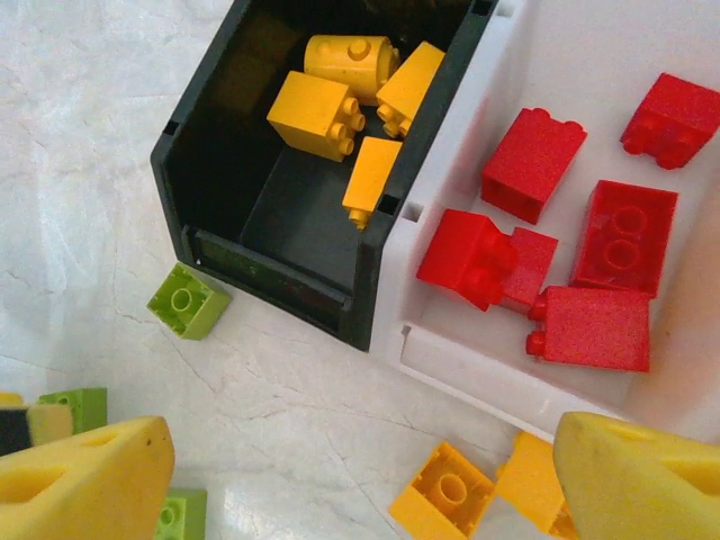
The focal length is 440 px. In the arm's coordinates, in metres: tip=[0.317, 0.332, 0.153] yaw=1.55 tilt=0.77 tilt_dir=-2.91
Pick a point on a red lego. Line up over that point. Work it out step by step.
Red lego: at (533, 156)
Where the gripper would land: (426, 416)
Offset right in the picture ≈ 0.058 m
Offset up in the picture ≈ 0.112 m
Picture right, in the arm's axes = (cos(yaw), sin(yaw)) = (cos(1.55), sin(1.55)) = (0.021, 1.000)
Picture up, in the arm's axes = (-sin(yaw), cos(yaw)) = (-1.000, 0.021)
Move = offset right × picture right + offset up × picture up = 0.058 × (0.021, 1.000) + 0.112 × (-1.000, 0.021) = (-0.111, 0.060) m
New position = tip + move = (0.317, 0.332) + (-0.111, 0.060) = (0.206, 0.392) m
Length of the move = √((-0.111)² + 0.060²) = 0.126 m
Lined up already (within 0.02 m)? 0.126 ≥ 0.02, so no
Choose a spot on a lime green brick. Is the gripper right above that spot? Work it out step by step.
Lime green brick: at (188, 303)
Where the gripper would land: (426, 416)
Offset right in the picture ≈ -0.132 m
Offset up in the picture ≈ 0.062 m
Picture right, in the arm's axes = (cos(yaw), sin(yaw)) = (cos(1.55), sin(1.55)) = (0.021, 1.000)
Picture up, in the arm's axes = (-sin(yaw), cos(yaw)) = (-1.000, 0.021)
Move = offset right × picture right + offset up × picture up = -0.132 × (0.021, 1.000) + 0.062 × (-1.000, 0.021) = (-0.065, -0.131) m
New position = tip + move = (0.317, 0.332) + (-0.065, -0.131) = (0.252, 0.201) m
Length of the move = √((-0.065)² + (-0.131)²) = 0.146 m
Lined up (within 0.02 m)? 0.146 ≥ 0.02, so no
